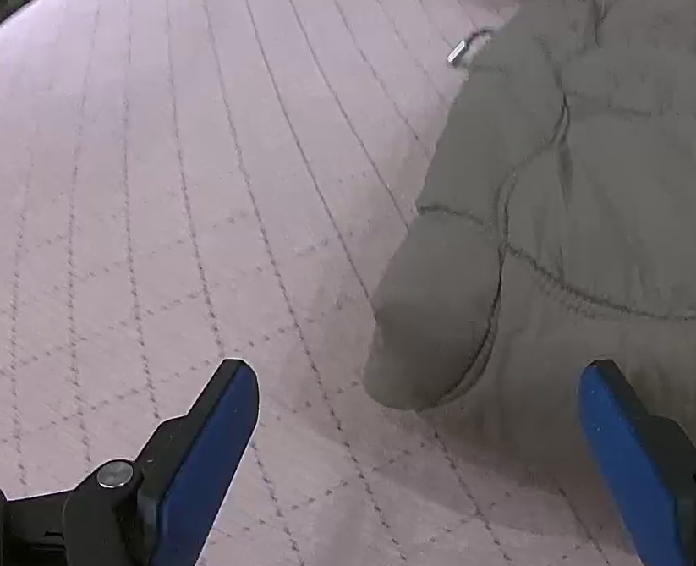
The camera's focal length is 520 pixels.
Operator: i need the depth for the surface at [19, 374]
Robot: About 20.6 cm.
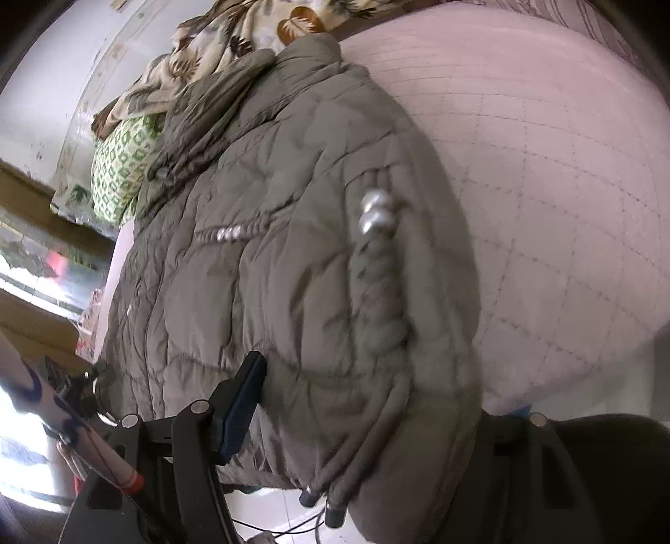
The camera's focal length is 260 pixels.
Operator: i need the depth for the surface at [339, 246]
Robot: About 8.9 cm.
